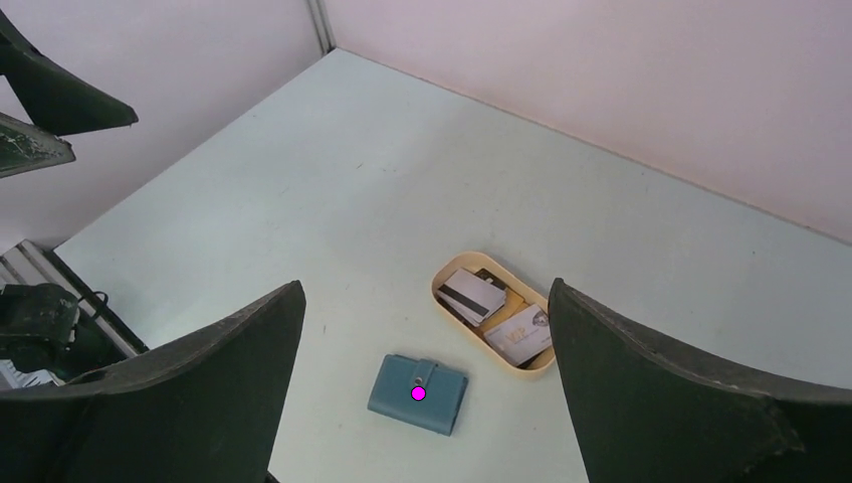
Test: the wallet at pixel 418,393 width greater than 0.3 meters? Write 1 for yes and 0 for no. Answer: 0
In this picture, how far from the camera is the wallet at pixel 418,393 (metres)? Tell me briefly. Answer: About 0.522 meters.
